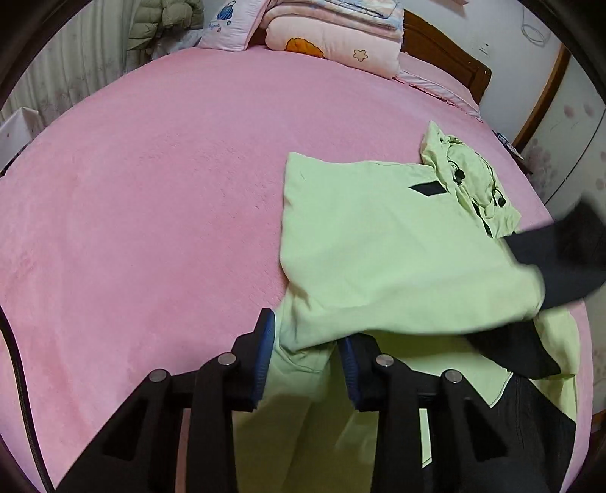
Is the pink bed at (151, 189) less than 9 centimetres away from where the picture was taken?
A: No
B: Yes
A
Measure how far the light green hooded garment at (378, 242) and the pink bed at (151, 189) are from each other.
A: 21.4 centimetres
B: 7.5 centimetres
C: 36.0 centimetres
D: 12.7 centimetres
A
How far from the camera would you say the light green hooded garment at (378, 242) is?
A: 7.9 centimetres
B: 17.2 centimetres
B
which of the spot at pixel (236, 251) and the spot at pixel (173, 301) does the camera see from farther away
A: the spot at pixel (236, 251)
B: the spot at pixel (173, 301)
A
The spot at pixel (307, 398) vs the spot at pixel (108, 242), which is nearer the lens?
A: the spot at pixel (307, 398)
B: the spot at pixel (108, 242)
A
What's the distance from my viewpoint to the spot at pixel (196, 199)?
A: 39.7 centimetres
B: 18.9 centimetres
B
